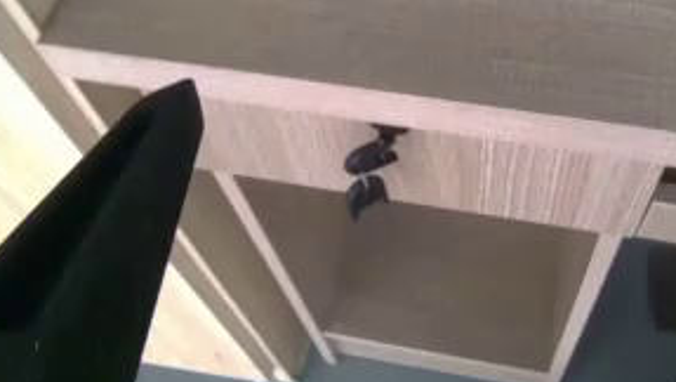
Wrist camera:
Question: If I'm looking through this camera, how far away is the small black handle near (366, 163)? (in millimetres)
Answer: about 390 mm

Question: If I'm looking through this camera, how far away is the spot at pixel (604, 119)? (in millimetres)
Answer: about 320 mm

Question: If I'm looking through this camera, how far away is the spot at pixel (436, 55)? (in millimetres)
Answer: about 347 mm

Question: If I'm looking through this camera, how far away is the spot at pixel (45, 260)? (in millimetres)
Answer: about 93 mm

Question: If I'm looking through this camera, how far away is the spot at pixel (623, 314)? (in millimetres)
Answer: about 933 mm

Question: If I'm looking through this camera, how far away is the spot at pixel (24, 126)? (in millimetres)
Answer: about 431 mm

